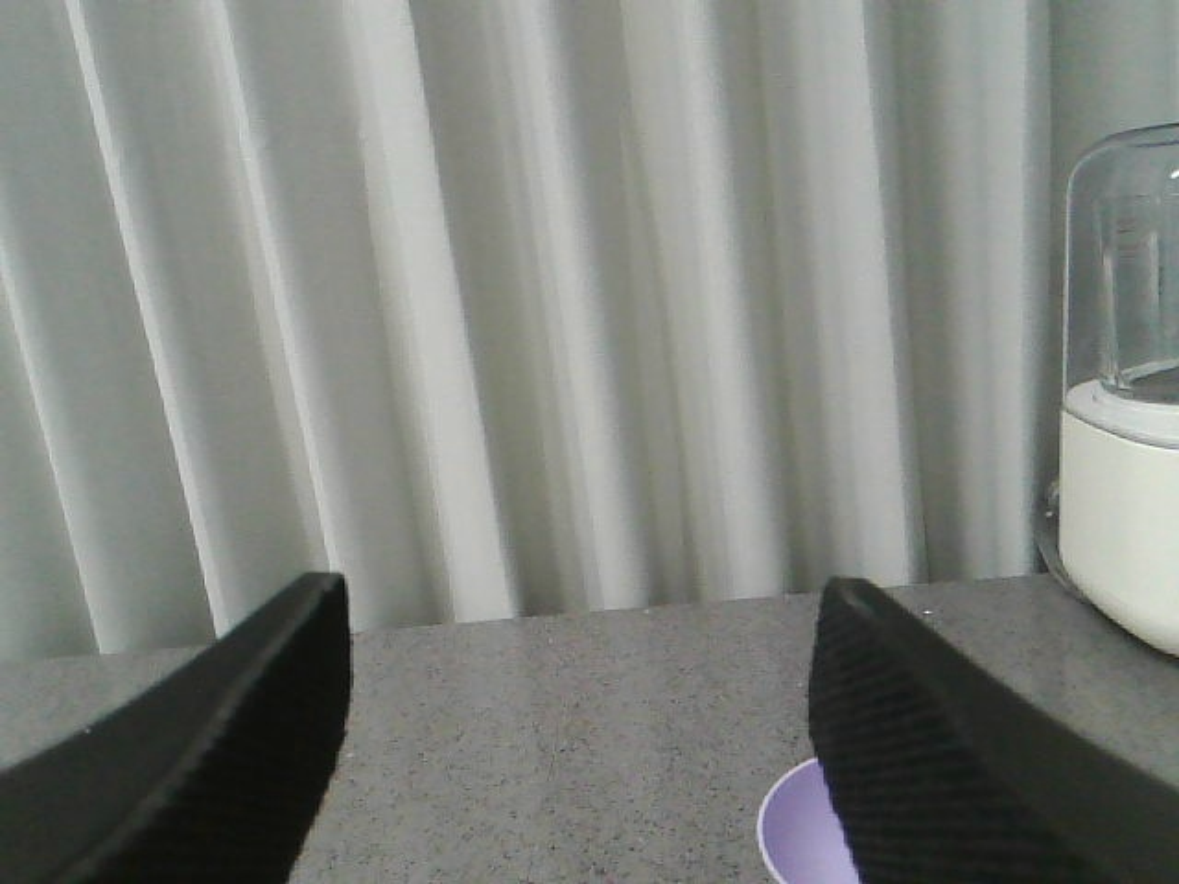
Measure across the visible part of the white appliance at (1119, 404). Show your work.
Real span ≈ 35.1 cm
Opposite edges: (1119, 135), (1119, 623)
Span in the image = 623 − 135 = 488 px
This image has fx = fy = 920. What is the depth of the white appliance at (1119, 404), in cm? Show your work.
Distance = focal length × real span / span in the image = 920 × 35.1 / 488 = 66.2 cm
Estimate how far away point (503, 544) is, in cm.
85.8
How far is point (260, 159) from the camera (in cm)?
75.4
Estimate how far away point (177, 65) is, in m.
0.776
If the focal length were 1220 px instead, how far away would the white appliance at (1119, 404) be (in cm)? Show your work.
Distance = focal length × real span / span in the image = 1220 × 35.1 / 488 = 87.8 cm
